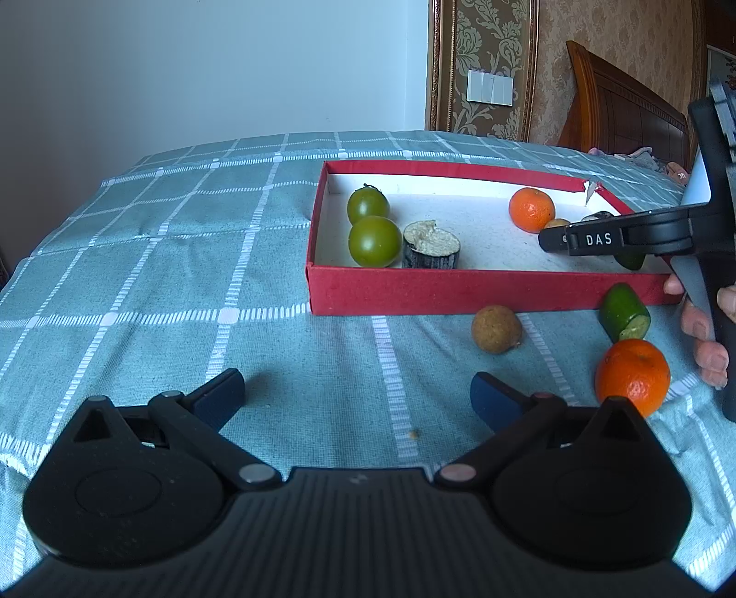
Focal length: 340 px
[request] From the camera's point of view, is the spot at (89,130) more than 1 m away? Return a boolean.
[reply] false
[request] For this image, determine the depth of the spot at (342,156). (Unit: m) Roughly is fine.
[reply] Roughly 0.44 m.
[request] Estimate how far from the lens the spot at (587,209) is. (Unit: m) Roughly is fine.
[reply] About 0.33 m from the camera.
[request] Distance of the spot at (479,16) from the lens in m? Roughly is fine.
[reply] It's 0.64 m away.
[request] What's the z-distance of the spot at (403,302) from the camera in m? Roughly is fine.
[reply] Somewhere near 0.18 m.
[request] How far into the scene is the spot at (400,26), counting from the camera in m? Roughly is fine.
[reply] I'd say 0.67 m.
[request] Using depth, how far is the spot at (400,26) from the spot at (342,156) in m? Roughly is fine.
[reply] Around 0.55 m, point to point.
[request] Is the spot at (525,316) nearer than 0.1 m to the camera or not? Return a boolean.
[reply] false
